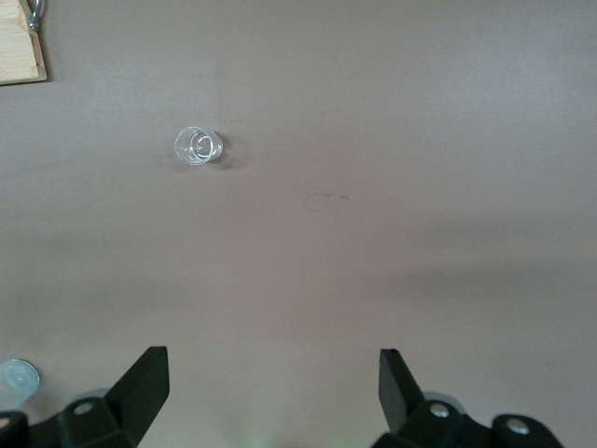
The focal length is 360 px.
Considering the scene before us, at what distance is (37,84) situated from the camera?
504mm

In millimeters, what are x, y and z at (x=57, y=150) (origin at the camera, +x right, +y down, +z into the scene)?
(-357, -110, 524)

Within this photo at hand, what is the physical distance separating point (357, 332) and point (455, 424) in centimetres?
49.2

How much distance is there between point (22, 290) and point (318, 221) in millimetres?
489

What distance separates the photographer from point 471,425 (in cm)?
10.6

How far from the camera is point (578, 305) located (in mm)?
555

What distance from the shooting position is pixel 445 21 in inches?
18.59

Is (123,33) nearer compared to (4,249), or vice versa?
(123,33)

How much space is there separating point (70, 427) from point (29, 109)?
572 millimetres

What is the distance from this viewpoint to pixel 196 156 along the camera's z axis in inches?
20.48

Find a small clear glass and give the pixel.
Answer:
[198, 147]

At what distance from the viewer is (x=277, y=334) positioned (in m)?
0.580

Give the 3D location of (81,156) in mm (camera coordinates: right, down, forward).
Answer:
(-322, -102, 525)

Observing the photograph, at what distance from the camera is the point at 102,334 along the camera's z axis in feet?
1.934

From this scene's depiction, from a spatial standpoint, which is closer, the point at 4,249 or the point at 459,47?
the point at 459,47

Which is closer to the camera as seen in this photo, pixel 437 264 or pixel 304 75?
pixel 304 75

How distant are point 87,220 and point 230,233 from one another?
8.72 inches

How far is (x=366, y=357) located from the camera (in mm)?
585
